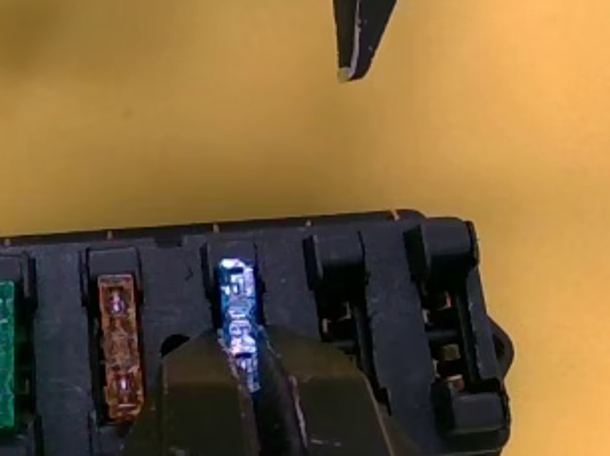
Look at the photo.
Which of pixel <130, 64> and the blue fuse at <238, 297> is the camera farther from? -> pixel <130, 64>
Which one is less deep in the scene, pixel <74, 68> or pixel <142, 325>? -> pixel <142, 325>
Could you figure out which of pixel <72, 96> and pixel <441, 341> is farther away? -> pixel <72, 96>
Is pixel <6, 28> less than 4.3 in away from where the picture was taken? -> no
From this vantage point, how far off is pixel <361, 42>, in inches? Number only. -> 4.9
